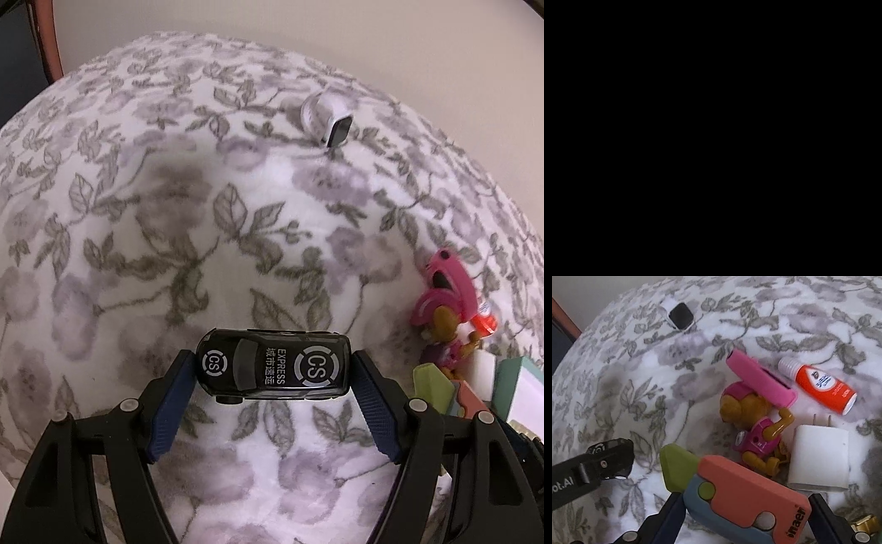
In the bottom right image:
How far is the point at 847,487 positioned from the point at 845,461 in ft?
0.057

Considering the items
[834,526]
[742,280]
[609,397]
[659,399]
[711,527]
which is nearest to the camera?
[834,526]

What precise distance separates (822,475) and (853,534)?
0.177 feet

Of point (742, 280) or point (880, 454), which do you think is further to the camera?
point (742, 280)

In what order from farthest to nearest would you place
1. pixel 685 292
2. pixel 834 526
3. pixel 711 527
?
pixel 685 292 > pixel 711 527 > pixel 834 526

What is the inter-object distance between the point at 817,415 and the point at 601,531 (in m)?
0.261

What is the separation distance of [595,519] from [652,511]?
3.85 inches

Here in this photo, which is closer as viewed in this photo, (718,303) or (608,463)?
(608,463)

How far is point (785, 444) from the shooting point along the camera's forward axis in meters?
0.157

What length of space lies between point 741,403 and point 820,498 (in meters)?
0.087

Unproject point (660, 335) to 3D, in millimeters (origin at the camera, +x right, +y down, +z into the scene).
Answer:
(-95, -124, 318)

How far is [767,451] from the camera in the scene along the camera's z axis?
0.142 m

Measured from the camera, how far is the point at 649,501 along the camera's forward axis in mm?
179

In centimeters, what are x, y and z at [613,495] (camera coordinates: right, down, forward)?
(-12.0, 9.1, 19.9)

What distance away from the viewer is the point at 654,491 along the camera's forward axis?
183 millimetres

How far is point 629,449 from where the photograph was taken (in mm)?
157

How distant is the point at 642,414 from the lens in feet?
0.783

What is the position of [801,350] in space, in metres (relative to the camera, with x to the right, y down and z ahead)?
(0.085, -0.065, 0.196)

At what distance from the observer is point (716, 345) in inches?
9.63

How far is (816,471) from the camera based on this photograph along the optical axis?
0.114 metres

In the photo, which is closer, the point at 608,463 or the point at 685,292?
the point at 608,463

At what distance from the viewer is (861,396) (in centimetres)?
15.1

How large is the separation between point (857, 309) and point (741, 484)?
0.261 m
